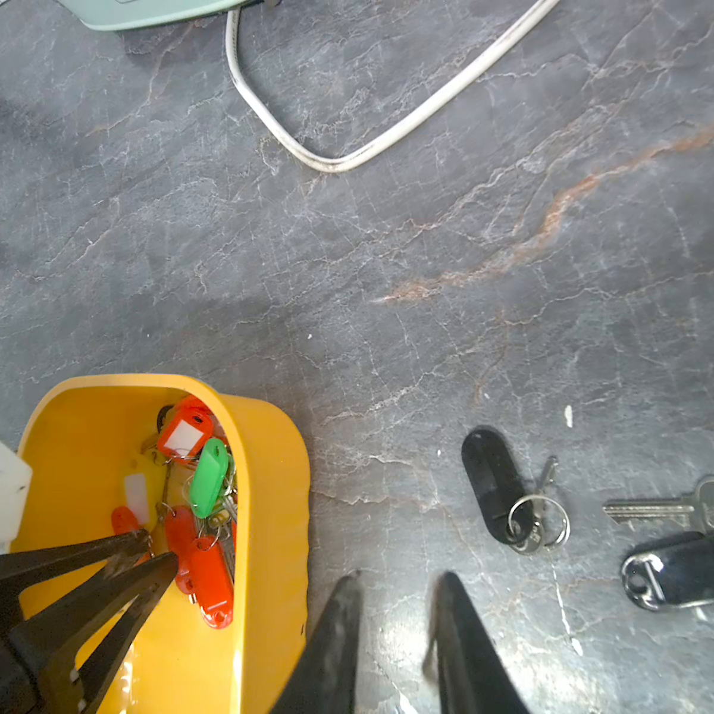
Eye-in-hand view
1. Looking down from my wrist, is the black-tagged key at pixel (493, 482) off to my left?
Nope.
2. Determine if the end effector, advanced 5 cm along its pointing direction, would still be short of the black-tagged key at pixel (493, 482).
Yep.
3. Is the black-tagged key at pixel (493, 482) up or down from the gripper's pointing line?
Down.
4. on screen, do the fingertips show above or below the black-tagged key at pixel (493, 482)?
Below.
